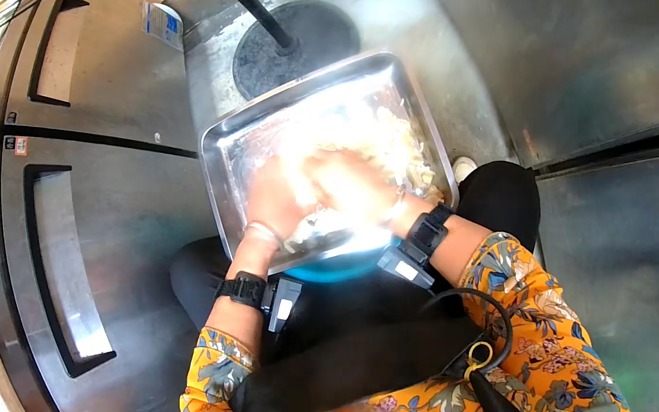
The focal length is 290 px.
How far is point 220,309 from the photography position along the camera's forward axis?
0.301 metres

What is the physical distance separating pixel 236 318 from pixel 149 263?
31.0cm

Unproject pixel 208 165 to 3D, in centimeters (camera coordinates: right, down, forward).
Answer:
(-22.3, -7.8, 50.4)

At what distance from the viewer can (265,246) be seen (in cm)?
34.0

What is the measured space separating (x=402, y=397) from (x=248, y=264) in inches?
8.69

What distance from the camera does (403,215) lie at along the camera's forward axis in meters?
0.317

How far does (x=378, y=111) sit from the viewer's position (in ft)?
1.491

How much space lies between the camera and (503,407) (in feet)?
0.420

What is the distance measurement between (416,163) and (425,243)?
17.9 cm

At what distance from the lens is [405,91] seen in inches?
17.24

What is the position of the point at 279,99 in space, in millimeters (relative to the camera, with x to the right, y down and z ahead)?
(-92, -196, 509)

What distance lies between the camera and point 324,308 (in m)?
0.382

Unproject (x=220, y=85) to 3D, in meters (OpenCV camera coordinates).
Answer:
(-0.394, -0.444, 0.945)

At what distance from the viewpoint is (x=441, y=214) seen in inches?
12.12

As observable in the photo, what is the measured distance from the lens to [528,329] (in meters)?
0.189

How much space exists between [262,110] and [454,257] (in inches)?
16.31
